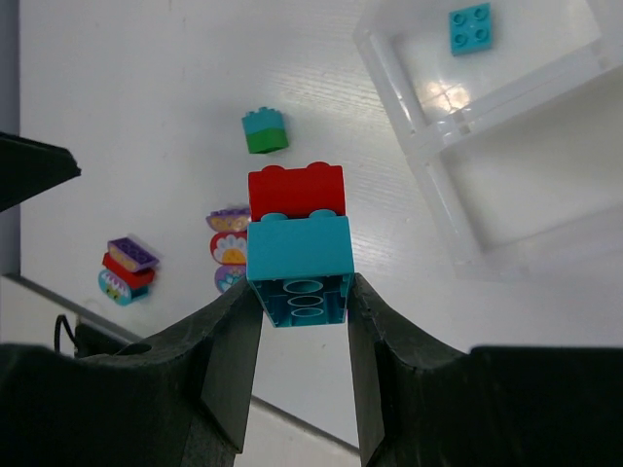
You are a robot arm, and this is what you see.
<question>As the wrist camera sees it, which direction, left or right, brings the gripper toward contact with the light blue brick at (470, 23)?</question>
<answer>right</answer>
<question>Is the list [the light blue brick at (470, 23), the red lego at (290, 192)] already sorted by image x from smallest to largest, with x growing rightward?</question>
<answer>no</answer>
